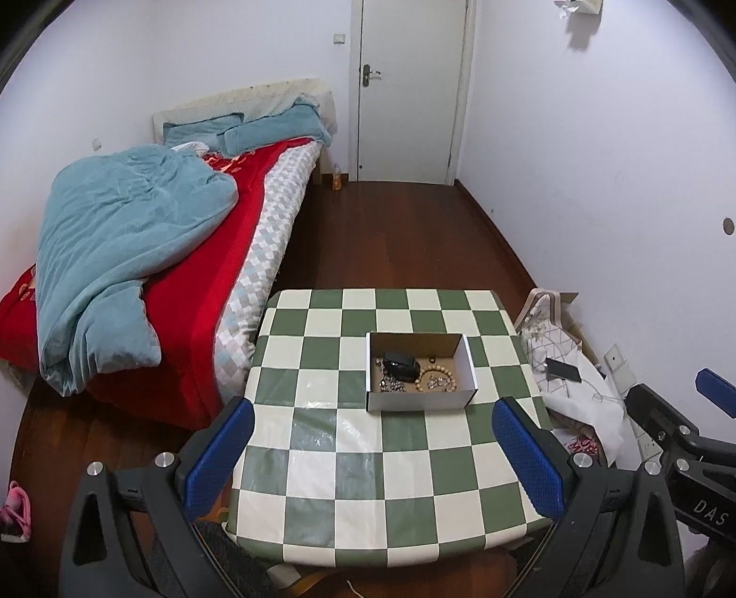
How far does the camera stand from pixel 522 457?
7.8 centimetres

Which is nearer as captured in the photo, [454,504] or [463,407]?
[454,504]

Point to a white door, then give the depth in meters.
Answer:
[409,87], 1.773 meters

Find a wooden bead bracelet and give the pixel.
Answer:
(428, 373)

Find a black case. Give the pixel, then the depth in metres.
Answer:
(400, 363), 0.479 metres

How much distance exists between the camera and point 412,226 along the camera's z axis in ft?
5.908

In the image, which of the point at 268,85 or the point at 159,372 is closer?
the point at 159,372

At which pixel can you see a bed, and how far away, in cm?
(195, 257), 68.1 cm

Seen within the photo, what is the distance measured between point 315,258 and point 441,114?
1588 millimetres

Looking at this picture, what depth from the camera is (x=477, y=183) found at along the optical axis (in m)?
1.945

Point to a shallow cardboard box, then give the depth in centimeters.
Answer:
(419,403), 44.3 centimeters

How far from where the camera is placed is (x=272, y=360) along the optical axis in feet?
1.737

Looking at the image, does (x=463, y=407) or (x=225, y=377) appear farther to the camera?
(x=225, y=377)

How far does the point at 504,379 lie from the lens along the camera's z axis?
0.510 m

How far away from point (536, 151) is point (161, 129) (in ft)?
9.043

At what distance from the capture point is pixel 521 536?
0.953 feet

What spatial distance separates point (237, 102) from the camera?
168.6 cm

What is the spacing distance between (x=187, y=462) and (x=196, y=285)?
648mm

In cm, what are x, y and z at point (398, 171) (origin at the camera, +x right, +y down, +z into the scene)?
(25.4, -109.5, 229.9)

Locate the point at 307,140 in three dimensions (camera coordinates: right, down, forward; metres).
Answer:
(-0.393, -1.038, 1.655)

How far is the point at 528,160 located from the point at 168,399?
1801mm

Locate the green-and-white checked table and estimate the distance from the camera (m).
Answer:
(360,470), 0.385 m

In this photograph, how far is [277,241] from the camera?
85.2 centimetres
